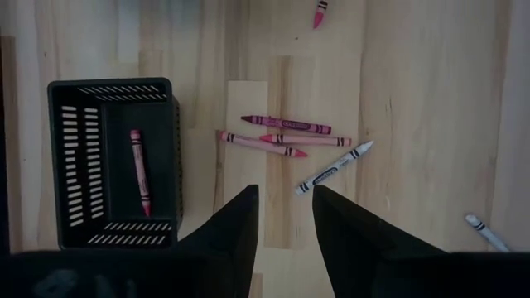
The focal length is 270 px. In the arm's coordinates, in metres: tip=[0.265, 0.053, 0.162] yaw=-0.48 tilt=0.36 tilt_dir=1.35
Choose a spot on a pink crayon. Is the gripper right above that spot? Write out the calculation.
Pink crayon: at (278, 139)
Where the gripper would land: (293, 169)
Gap right in the image ~ -0.015 m
Gap up in the image ~ 0.031 m
Image right, in the arm's axes = (cos(yaw), sin(yaw)) = (cos(-0.48), sin(-0.48)) = (0.887, -0.462)
Image up, in the arm's axes = (-sin(yaw), cos(yaw)) = (0.462, 0.887)
Move = gap right * image right + gap up * image up = -0.015 * (0.887, -0.462) + 0.031 * (0.462, 0.887) = (0.001, 0.034) m
Goal = tip + move = (0.265, 0.053) + (0.001, 0.034) = (0.266, 0.087) m
Distance to move = sqrt(0.001**2 + 0.034**2) = 0.034 m
Lined up (within 0.02 m)? 0.034 >= 0.02, so no
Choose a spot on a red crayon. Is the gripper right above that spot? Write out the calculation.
Red crayon: at (135, 132)
Where the gripper would land: (293, 169)
Gap right in the image ~ -0.163 m
Gap up in the image ~ 0.038 m
Image right, in the arm's axes = (cos(yaw), sin(yaw)) = (cos(-0.48), sin(-0.48)) = (0.887, -0.462)
Image up, in the arm's axes = (-sin(yaw), cos(yaw)) = (0.462, 0.887)
Move = gap right * image right + gap up * image up = -0.163 * (0.887, -0.462) + 0.038 * (0.462, 0.887) = (-0.127, 0.109) m
Goal = tip + move = (0.265, 0.053) + (-0.127, 0.109) = (0.138, 0.162) m
Distance to move = sqrt((-0.127)**2 + 0.109**2) = 0.167 m
Lined up (within 0.02 m)? 0.167 >= 0.02, so no
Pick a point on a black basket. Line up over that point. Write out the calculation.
Black basket: at (100, 108)
Where the gripper would land: (293, 169)
Gap right in the image ~ -0.202 m
Gap up in the image ~ 0.065 m
Image right, in the arm's axes = (cos(yaw), sin(yaw)) = (cos(-0.48), sin(-0.48)) = (0.887, -0.462)
Image up, in the arm's axes = (-sin(yaw), cos(yaw)) = (0.462, 0.887)
Move = gap right * image right + gap up * image up = -0.202 * (0.887, -0.462) + 0.065 * (0.462, 0.887) = (-0.149, 0.151) m
Goal = tip + move = (0.265, 0.053) + (-0.149, 0.151) = (0.116, 0.204) m
Distance to move = sqrt((-0.149)**2 + 0.151**2) = 0.212 m
Lined up before moving (within 0.02 m)? 0.212 >= 0.02, so no
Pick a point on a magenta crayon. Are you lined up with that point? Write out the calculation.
Magenta crayon: at (267, 121)
Where the gripper would land: (293, 169)
Gap right in the image ~ -0.025 m
Gap up in the image ~ 0.049 m
Image right, in the arm's axes = (cos(yaw), sin(yaw)) = (cos(-0.48), sin(-0.48)) = (0.887, -0.462)
Image up, in the arm's axes = (-sin(yaw), cos(yaw)) = (0.462, 0.887)
Move = gap right * image right + gap up * image up = -0.025 * (0.887, -0.462) + 0.049 * (0.462, 0.887) = (0.000, 0.055) m
Goal = tip + move = (0.265, 0.053) + (0.000, 0.055) = (0.265, 0.108) m
Distance to move = sqrt(0.000**2 + 0.055**2) = 0.055 m
Lined up (within 0.02 m)? 0.055 >= 0.02, so no
